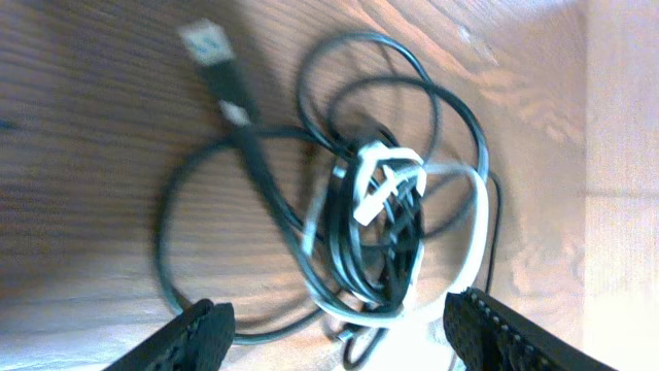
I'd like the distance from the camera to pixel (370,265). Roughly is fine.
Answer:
20 centimetres
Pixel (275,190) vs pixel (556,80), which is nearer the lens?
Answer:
pixel (275,190)
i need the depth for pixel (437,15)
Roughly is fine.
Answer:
27 centimetres
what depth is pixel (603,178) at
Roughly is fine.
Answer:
60 centimetres
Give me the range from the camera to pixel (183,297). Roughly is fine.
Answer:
14 centimetres
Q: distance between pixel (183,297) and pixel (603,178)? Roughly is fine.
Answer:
73 centimetres
